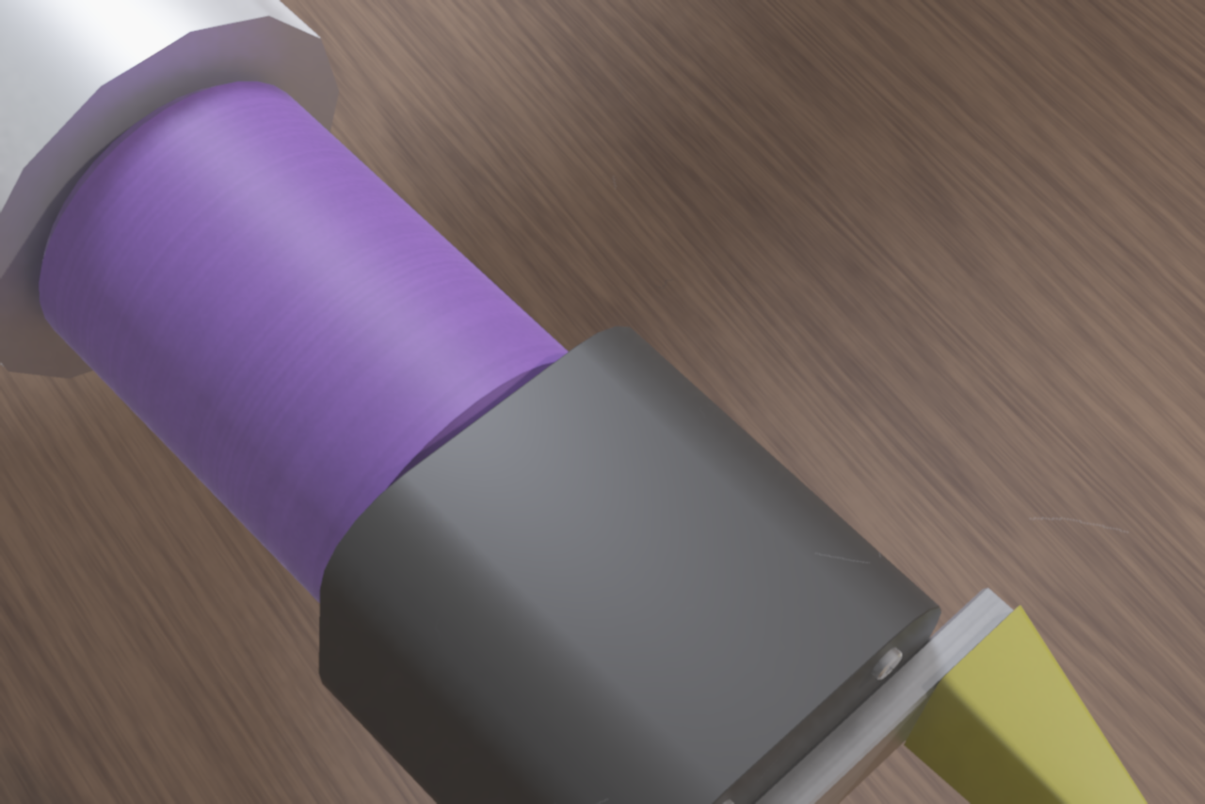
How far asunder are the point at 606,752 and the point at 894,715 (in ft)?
0.163

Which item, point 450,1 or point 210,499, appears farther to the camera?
point 450,1

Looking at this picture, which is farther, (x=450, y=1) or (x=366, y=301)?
(x=450, y=1)

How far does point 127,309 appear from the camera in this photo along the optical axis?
328 mm

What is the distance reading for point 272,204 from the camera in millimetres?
325

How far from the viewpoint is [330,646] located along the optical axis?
0.317 metres

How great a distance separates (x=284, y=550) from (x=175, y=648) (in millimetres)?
126

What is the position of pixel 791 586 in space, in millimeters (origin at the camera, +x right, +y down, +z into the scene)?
(26, 25, 298)

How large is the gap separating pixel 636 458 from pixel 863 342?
0.189m

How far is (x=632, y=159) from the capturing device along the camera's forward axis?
1.696 feet

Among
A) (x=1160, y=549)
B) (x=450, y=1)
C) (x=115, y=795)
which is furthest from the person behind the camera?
(x=450, y=1)

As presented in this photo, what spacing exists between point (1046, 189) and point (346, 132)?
0.168 metres

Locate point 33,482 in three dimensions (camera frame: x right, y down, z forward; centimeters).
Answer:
(-12.2, 1.7, 46.3)

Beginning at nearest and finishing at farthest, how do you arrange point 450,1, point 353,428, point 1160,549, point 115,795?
point 353,428 < point 115,795 < point 1160,549 < point 450,1

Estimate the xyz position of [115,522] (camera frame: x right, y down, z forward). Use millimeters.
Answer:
(-103, 26, 457)

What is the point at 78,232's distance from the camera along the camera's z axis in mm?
331

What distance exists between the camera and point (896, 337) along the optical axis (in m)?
0.487

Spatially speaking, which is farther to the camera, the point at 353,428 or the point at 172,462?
the point at 172,462

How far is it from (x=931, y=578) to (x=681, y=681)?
173mm

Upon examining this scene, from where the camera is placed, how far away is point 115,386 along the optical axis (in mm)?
340

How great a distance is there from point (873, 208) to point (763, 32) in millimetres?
62

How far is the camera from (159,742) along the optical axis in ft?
1.405

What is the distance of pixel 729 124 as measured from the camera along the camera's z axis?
0.524m
